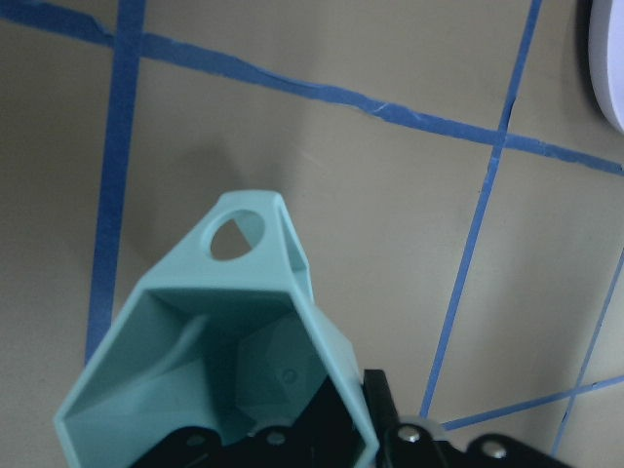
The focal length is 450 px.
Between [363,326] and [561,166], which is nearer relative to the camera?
[363,326]

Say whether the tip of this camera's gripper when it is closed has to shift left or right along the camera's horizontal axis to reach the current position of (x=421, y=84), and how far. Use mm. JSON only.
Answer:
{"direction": "right", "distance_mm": 50}

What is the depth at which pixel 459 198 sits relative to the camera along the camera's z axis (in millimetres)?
310

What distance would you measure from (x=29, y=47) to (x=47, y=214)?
64 millimetres

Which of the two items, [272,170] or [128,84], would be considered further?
[272,170]

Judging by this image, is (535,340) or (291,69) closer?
(291,69)

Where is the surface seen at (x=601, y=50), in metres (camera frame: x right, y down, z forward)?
(0.197, -0.128, 0.309)

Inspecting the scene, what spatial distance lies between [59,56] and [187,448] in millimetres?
152

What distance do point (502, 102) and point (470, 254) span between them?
4.27 inches

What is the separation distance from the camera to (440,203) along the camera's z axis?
0.30 m

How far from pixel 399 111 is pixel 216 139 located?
110 mm

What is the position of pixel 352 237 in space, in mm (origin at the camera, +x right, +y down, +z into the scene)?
(23, 1, 273)

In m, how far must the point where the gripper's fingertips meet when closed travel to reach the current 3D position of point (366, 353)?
0.15

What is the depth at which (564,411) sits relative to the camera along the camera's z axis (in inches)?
19.57

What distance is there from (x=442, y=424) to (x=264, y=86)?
312mm

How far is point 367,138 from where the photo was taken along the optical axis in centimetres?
25.6

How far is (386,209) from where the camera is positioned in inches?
11.00

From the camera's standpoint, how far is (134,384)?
0.522 ft

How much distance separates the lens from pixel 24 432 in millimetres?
208

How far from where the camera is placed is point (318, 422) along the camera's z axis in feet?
0.40

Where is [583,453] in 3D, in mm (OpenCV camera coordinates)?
(336, 273, 562)

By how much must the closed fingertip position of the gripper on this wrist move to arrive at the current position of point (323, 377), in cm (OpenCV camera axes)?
(-0.8, 1.6, 7.3)

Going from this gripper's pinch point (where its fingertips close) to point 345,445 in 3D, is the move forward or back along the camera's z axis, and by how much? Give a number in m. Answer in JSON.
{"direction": "back", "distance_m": 0.046}

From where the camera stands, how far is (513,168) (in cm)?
32.9

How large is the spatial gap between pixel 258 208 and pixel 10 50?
0.351 feet

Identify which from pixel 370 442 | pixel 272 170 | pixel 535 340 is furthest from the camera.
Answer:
pixel 535 340

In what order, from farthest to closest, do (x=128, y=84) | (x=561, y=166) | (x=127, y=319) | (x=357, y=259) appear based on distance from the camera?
(x=561, y=166) > (x=357, y=259) > (x=128, y=84) > (x=127, y=319)
